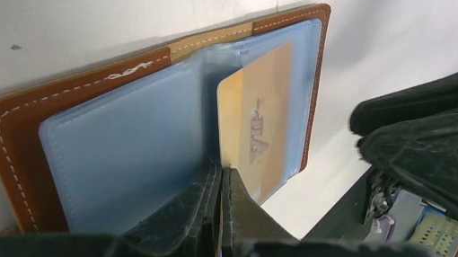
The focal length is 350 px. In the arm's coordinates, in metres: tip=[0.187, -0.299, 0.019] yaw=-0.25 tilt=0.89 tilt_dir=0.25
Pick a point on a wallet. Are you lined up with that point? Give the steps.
Wallet: at (122, 147)
Where the gripper would land if lowered straight down: (201, 159)
Offset right in the picture ≈ -0.041 m
Offset up in the picture ≈ 0.029 m
Picture right, in the arm's axes = (cos(yaw), sin(yaw)) = (cos(-0.25), sin(-0.25)) = (0.969, -0.247)
Picture up, in the arm's axes = (-sin(yaw), cos(yaw)) = (0.247, 0.969)
Move = offset right · picture right + offset up · picture up = -0.041 · (0.969, -0.247) + 0.029 · (0.247, 0.969) = (-0.033, 0.038) m
New position = tip + move = (0.187, -0.299) + (-0.033, 0.038) = (0.154, -0.261) m
Length of the move = √((-0.033)² + 0.038²) = 0.050 m
Lined up (within 0.02 m)? 0.050 ≥ 0.02, so no
